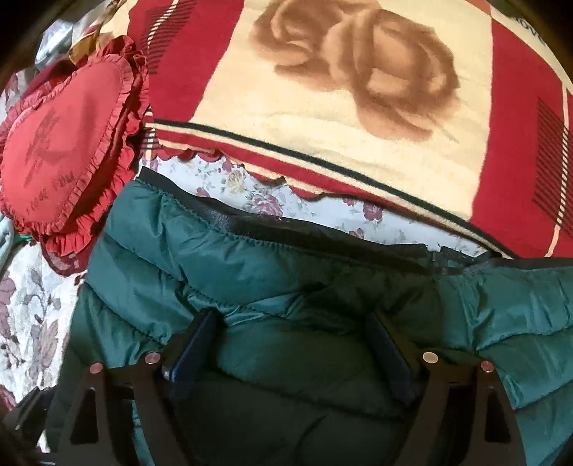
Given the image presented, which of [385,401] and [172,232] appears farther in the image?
[172,232]

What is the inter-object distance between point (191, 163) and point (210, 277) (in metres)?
0.167

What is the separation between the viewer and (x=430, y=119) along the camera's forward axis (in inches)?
5.09

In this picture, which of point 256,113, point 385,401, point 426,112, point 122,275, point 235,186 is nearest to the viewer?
point 385,401

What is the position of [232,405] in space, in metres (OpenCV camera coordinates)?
(-0.023, 0.060, 0.071)

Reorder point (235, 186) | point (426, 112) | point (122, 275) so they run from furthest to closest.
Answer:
point (235, 186)
point (426, 112)
point (122, 275)

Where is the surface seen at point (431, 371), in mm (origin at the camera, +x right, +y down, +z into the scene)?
(49, 40, 56)

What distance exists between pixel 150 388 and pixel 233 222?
0.282 feet

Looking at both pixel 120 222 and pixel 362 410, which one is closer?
pixel 362 410

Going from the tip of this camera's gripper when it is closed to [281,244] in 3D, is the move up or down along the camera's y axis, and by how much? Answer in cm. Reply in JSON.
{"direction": "up", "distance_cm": 4.1}

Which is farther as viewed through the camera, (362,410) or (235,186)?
(235,186)

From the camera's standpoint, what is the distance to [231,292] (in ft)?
0.361

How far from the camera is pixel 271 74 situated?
0.155 m

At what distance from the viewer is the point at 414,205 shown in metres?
0.150

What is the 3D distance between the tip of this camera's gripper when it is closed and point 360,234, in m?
0.106

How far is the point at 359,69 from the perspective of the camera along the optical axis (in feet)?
0.437

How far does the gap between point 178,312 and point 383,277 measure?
113 millimetres

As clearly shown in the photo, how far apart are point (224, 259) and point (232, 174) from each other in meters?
0.129

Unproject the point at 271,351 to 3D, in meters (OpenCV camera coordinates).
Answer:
(-0.007, 0.043, 0.092)

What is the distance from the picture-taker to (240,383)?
0.082 meters

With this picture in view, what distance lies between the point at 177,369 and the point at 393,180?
180mm

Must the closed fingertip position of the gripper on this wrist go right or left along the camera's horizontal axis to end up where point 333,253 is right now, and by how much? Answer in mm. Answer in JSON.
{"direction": "right", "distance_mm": 22}

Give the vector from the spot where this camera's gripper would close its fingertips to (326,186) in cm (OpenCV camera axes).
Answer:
(3.0, -9.2, 4.4)

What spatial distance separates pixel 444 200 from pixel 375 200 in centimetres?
6.0

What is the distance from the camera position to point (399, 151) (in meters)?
0.147

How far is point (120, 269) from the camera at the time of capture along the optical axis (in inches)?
4.20

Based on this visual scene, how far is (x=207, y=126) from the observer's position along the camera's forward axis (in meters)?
0.178
